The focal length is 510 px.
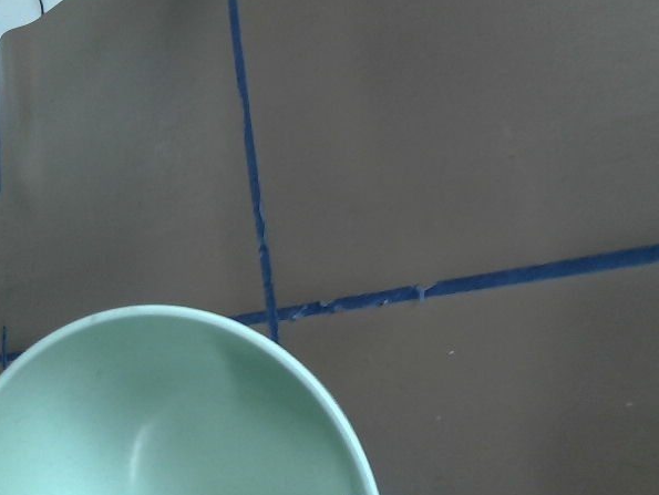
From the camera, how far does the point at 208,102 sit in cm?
46.7

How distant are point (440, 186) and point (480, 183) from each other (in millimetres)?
27

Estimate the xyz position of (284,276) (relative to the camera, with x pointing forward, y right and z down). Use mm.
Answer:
(410, -36, 23)

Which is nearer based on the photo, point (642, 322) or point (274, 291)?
point (642, 322)

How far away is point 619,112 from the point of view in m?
0.294

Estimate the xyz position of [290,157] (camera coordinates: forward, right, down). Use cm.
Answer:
(41.4, -3.1, -7.2)

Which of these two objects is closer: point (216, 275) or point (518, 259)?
point (518, 259)

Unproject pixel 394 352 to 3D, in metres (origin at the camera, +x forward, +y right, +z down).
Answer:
(0.356, 0.046, 0.073)

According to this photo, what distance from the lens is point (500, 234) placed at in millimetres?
324

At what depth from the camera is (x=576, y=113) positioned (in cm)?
30.6

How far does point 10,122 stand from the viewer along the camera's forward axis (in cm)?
64.5

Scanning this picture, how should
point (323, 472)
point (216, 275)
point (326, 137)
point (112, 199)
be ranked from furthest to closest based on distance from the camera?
point (112, 199), point (216, 275), point (326, 137), point (323, 472)

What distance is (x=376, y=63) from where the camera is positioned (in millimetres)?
379

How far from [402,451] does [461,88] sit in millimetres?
249

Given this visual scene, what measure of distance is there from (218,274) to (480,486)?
0.262 meters

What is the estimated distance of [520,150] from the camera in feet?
1.055

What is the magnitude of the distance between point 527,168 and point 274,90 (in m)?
0.218

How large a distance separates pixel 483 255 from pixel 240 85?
0.845ft

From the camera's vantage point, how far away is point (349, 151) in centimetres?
38.6

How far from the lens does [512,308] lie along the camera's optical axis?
1.041 feet

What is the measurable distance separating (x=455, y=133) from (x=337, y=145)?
0.092 meters

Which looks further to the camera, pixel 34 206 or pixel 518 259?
pixel 34 206

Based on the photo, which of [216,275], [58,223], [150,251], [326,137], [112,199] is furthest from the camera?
[58,223]
